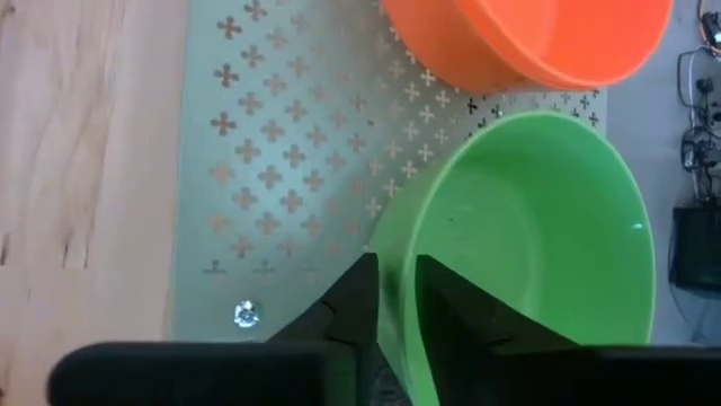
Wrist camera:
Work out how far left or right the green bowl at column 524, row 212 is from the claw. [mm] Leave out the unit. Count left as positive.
-57
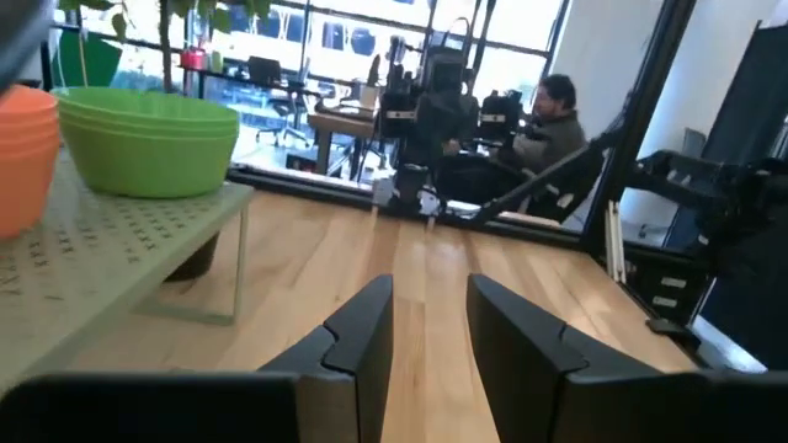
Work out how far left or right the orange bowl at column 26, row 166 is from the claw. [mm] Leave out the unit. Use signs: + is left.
182
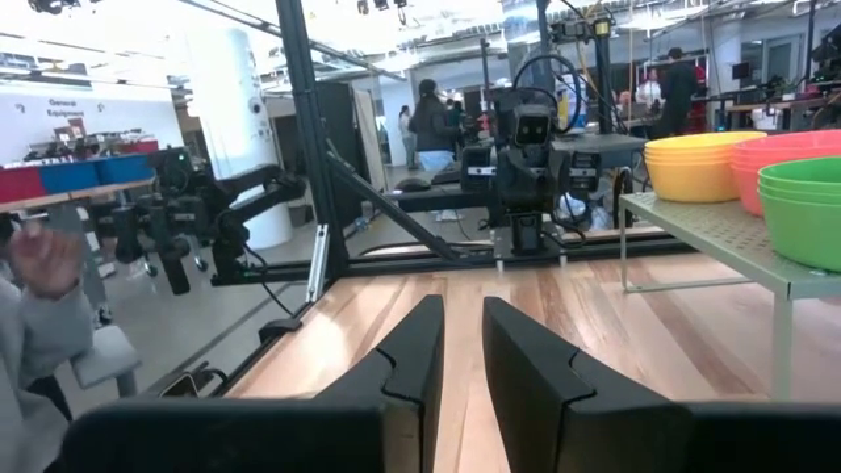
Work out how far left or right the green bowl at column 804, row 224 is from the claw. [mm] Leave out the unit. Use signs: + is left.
-228
